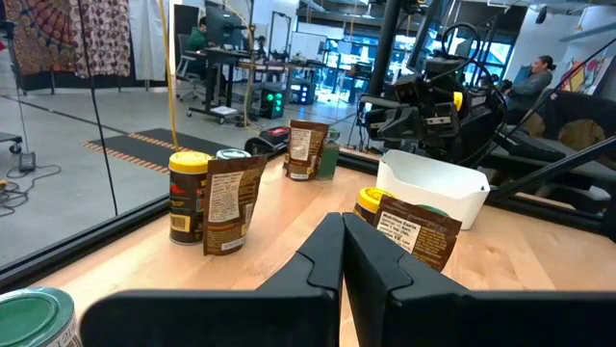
[request] Hand frame: the green-lidded jar at (x=37, y=308)'s up/down offset from the tool axis? A rough figure will do. Don't use digits.
[reply] down: five centimetres
[request] Am I to the right of the brown packet at (x=234, y=173), meaning I should slide left?
[reply] yep
[request] Question for the scene: gripper goes 9 centimetres ahead in its facing direction — is the yellow-lidded jar at (x=369, y=199) still beyond it?
[reply] yep
[request] Is the green-lidded jar at (x=37, y=308) left or right of the robot hand?
[reply] left
[request] Say whether the arm needs to shift left or right to align with the yellow-lidded jar at (x=369, y=199).
[reply] right
